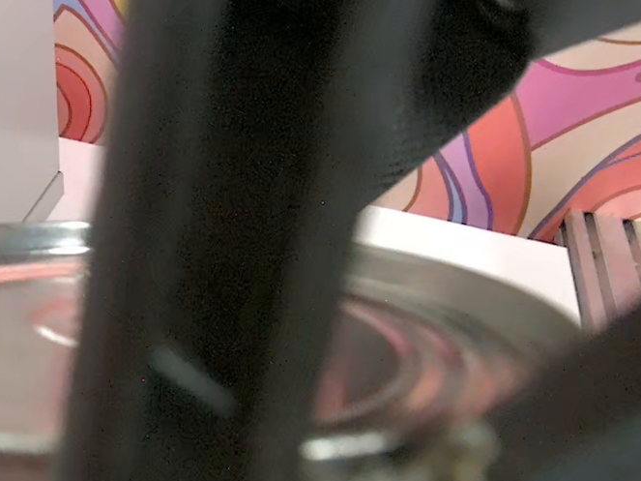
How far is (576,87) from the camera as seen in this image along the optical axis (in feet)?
2.009

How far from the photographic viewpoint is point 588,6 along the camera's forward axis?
109mm

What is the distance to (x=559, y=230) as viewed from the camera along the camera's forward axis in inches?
26.54

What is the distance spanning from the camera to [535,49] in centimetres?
12.4

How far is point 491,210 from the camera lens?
671 mm

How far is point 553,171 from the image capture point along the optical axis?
25.51 inches

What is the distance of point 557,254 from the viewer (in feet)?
1.974

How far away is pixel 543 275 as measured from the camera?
57.3 cm
